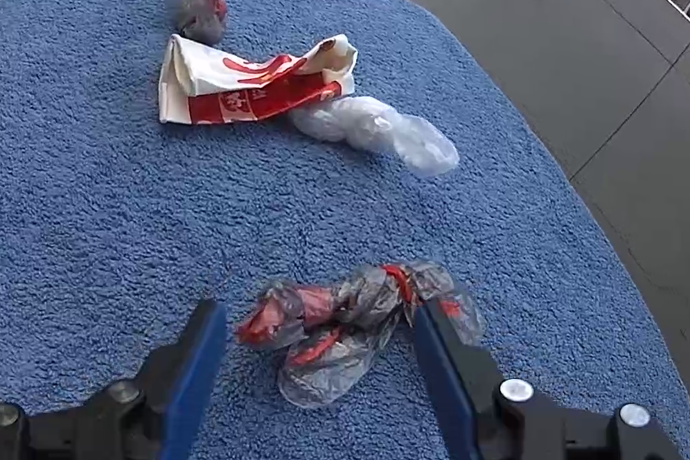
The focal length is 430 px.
To slip past the red-and-white wrapper without contact, should the gripper travel along the right or left part of the frame? Right.
After mirroring the image top-to-bottom, is the red-and-white wrapper on the right or left side? Left.
